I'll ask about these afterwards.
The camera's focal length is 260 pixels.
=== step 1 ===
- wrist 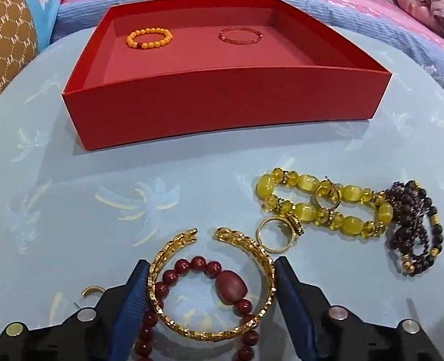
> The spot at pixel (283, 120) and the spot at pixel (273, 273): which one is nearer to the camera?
The spot at pixel (273, 273), it seems.
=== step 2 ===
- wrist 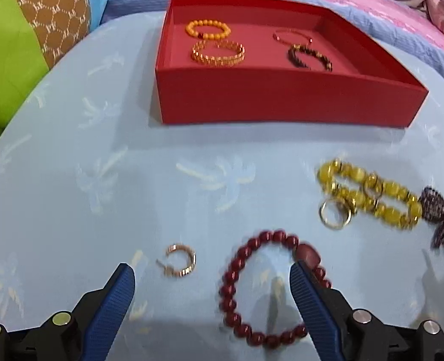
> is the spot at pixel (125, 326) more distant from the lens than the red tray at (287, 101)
no
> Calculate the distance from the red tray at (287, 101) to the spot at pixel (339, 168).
Roughly 2.4 in in a straight line.
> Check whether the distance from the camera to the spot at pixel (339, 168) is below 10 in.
yes
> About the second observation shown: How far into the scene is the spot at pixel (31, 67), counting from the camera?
It's 9.2 in away.
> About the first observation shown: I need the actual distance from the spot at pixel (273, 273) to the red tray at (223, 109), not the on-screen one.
I'd say 4.2 in.
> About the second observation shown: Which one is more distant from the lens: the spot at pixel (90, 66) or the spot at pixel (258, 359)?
the spot at pixel (90, 66)
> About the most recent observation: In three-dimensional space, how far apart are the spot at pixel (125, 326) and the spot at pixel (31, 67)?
Around 11.9 in.
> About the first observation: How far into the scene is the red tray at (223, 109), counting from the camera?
Approximately 6.6 in.
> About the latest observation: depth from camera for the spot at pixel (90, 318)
The camera is 2.7 in from the spot at pixel (90, 318).
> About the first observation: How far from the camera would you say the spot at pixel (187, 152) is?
The camera is 6.8 in from the spot at pixel (187, 152).
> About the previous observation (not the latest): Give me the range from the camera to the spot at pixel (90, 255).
Close to 4.9 in.
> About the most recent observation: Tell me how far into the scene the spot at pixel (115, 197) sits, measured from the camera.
Looks like 6.1 in.
